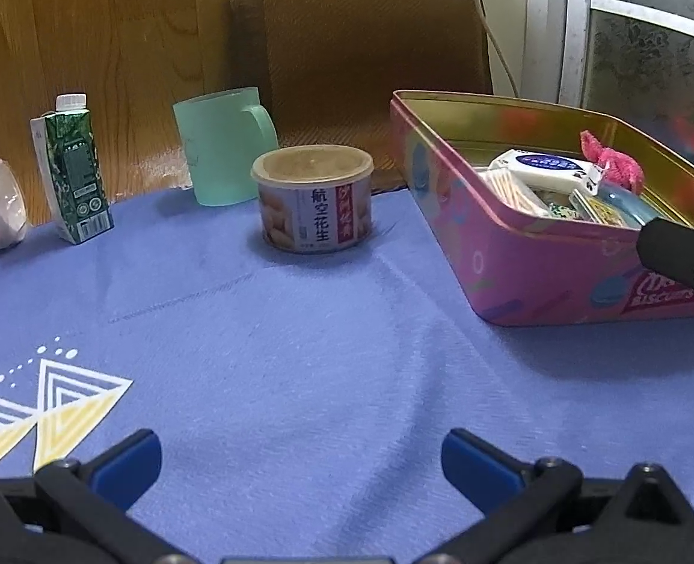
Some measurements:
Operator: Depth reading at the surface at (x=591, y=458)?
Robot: 6.9 inches
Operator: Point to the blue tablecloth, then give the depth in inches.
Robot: (x=297, y=338), 9.4 inches
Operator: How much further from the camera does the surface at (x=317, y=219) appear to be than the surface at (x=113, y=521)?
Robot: 9.5 inches
